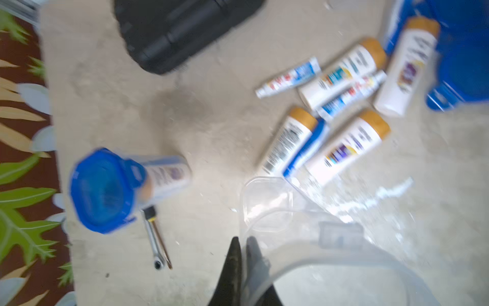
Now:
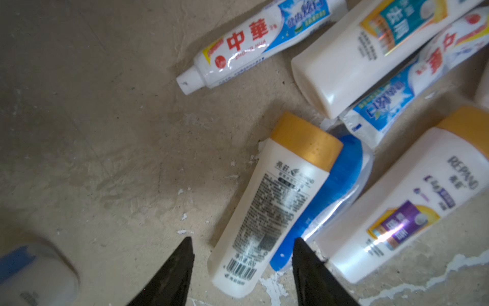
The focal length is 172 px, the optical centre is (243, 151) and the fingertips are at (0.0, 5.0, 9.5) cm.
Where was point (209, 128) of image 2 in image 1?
[264, 113]
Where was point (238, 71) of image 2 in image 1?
[279, 91]
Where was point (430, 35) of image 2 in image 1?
[348, 83]
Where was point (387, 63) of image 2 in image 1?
[331, 91]
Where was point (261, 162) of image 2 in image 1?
[283, 124]
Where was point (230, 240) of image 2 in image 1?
[267, 154]
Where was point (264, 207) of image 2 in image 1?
[283, 141]
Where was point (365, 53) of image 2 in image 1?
[322, 87]
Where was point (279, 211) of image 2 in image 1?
[289, 143]
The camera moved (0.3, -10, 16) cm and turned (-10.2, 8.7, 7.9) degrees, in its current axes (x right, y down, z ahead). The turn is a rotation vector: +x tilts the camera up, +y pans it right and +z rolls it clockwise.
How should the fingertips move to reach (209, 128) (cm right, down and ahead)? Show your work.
In image 1: (264, 113)
Lens distortion: small, but non-square pixels can throw off triangulation
Depth by eye ~ 12.1 cm
Right of the camera = (x - centre x) * depth / focal length = (209 - 243) * 12.1 / 172 = -2.4 cm
Down from the camera = (y - centre y) * depth / focal length = (128 - 151) * 12.1 / 172 = -1.6 cm
Offset = (right, down, depth) - fingertips = (-2.4, -1.6, 12.1) - (0.0, 5.0, 9.5) = (-2.4, -6.6, 2.6) cm
Between the fingers? no
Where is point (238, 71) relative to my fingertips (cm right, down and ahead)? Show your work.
In image 1: (279, 91)
Lens distortion: small, but non-square pixels can throw off triangulation
Depth by eye ~ 10.2 cm
Right of the camera ~ -0.3 cm
Down from the camera ~ -4.5 cm
Offset = (right, down, depth) - fingertips = (-0.3, -4.5, 10.2) - (0.0, 5.0, 9.5) = (-0.3, -9.5, 0.7) cm
Between the fingers? no
